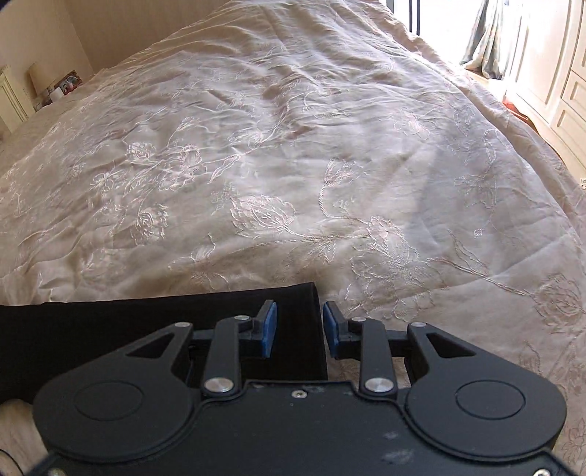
is the spot at (504,320) nearer to camera compared to the spot at (386,196)
[A] No [B] Yes
Answer: [B]
Compare the spot at (302,257) with the spot at (319,412): which one is closer to the camera?
[A] the spot at (319,412) [B] the spot at (302,257)
Answer: [A]
The spot at (336,263) and the spot at (263,334): which one is nearer to the camera?
[A] the spot at (336,263) [B] the spot at (263,334)
Answer: [B]
how far is the spot at (504,320) from the spot at (336,263) in real life
[A] 88 millimetres [B] 147 millimetres
Answer: [B]
i need the depth for the spot at (368,216)
[A] 150 millimetres [B] 600 millimetres [C] 378 millimetres [D] 238 millimetres
Answer: [D]
Distance from the spot at (368,216) to the spot at (263,334)?
[A] 171 millimetres [B] 258 millimetres
Answer: [A]
